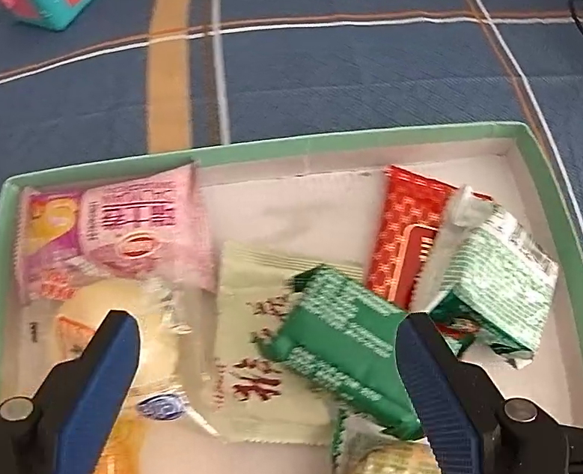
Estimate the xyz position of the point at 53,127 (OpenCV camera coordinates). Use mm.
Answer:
(-151, -67, 259)

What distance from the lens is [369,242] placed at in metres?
0.231

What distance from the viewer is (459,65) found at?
0.273 m

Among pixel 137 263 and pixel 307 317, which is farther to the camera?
pixel 137 263

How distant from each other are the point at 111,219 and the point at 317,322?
0.104m

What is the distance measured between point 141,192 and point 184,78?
0.100 metres

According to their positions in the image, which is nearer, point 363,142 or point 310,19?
point 363,142

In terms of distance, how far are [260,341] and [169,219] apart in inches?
2.68

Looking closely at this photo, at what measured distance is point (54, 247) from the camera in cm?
19.4

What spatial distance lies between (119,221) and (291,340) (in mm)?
95

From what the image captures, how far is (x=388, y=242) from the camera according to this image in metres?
0.219

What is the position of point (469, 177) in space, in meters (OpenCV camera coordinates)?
(0.100, -0.031, 0.242)

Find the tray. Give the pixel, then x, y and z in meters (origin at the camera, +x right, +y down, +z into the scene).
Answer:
[576,272], at (0.142, 0.020, 0.198)

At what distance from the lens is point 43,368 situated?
0.206 m

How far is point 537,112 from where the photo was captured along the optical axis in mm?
260

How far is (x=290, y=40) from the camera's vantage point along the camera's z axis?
27.9 centimetres

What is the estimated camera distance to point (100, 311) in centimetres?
16.7

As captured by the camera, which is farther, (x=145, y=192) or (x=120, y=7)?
(x=120, y=7)
